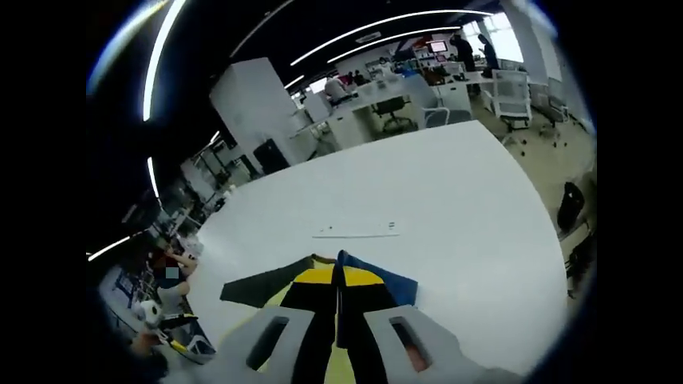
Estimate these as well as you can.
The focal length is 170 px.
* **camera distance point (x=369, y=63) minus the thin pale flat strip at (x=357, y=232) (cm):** 390.7
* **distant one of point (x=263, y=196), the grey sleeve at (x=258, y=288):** point (x=263, y=196)
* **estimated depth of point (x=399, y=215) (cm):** 45.2
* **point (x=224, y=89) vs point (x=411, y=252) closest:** point (x=411, y=252)
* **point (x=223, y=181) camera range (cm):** 449.5
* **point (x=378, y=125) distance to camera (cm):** 294.6
